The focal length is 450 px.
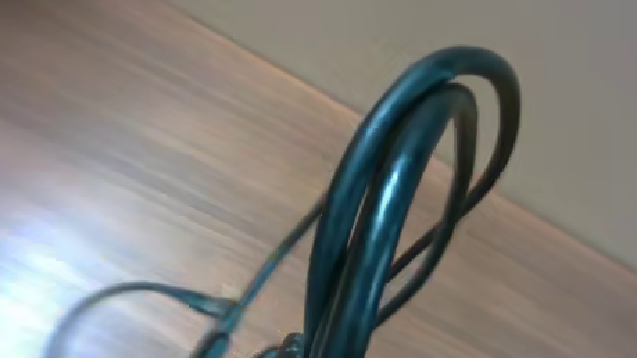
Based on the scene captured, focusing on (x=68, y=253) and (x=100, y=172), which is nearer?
(x=68, y=253)

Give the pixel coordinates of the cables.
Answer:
(367,207)

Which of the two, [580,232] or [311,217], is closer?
[311,217]

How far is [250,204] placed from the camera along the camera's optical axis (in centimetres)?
49.2

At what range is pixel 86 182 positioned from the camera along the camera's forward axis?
450 mm

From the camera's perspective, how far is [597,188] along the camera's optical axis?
1.812 ft

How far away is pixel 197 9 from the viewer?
2.023 ft

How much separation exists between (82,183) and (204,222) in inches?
4.91

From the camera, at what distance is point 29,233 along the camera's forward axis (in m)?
0.405

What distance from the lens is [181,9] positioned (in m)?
0.627

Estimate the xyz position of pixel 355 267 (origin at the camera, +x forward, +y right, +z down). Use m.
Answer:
(0.068, 0.006, 0.013)

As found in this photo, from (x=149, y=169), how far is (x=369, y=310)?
0.454 metres

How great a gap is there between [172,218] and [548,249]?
477mm

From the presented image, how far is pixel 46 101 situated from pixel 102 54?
0.095 meters

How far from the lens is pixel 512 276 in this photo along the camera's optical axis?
545mm

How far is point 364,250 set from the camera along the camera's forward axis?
0.068 metres

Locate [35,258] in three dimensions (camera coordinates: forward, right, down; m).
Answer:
(0.394, -0.250, 0.071)

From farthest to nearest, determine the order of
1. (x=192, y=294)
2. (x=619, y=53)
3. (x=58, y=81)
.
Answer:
(x=58, y=81), (x=619, y=53), (x=192, y=294)
